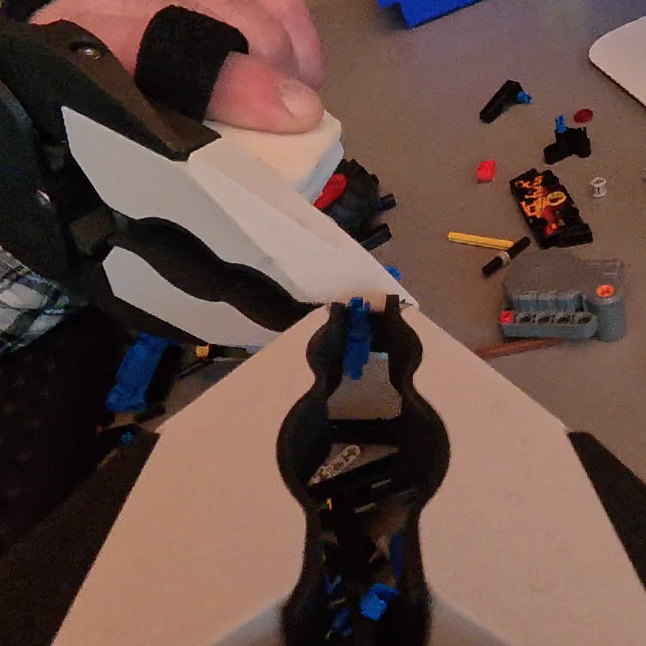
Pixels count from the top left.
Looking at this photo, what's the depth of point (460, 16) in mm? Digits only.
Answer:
570
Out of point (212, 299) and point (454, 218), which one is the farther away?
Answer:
point (454, 218)
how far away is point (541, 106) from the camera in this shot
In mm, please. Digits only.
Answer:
412
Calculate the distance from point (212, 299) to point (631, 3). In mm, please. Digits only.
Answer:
436
